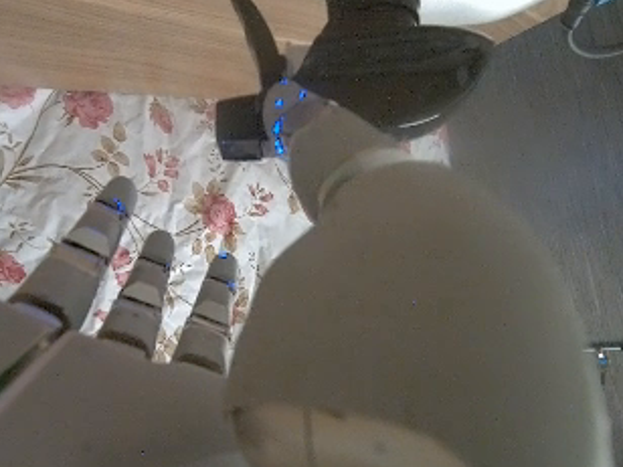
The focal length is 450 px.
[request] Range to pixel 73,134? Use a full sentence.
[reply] The depth of pixel 73,134 is 51.2 centimeters.
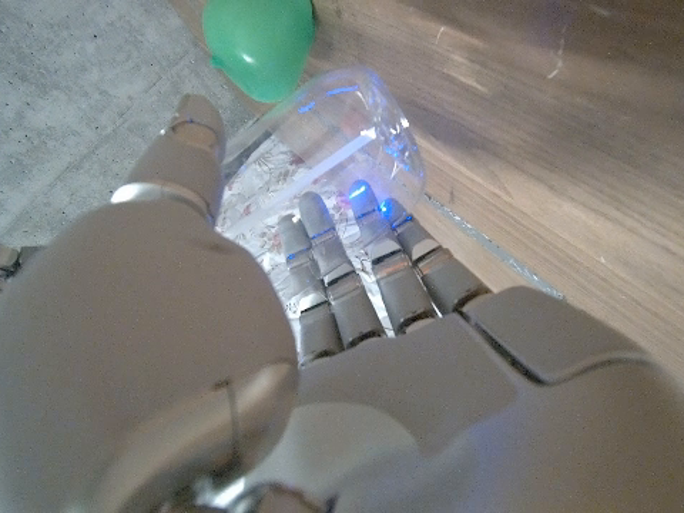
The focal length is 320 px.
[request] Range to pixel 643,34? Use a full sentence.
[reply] The depth of pixel 643,34 is 9.0 centimeters.
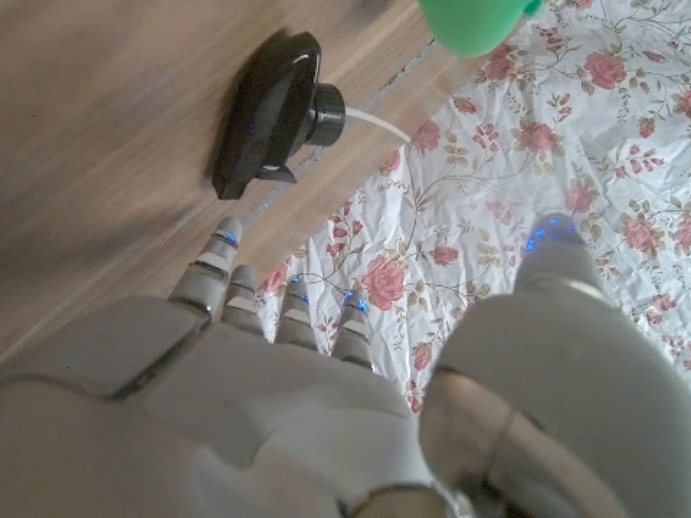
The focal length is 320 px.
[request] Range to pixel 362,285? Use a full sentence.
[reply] The depth of pixel 362,285 is 53.9 centimeters.
